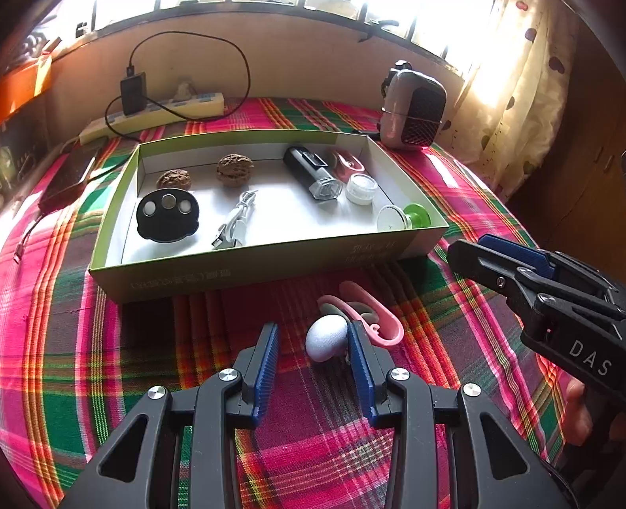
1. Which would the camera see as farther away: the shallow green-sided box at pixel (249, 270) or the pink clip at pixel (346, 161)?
The pink clip is more distant.
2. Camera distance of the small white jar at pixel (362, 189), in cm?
20 cm.
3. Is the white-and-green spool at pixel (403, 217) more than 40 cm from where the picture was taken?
No
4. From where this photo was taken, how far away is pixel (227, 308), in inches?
I'd say 5 in.
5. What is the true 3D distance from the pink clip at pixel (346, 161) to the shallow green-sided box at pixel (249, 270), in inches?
My estimate is 6 in.
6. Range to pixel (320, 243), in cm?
That's 13 cm.
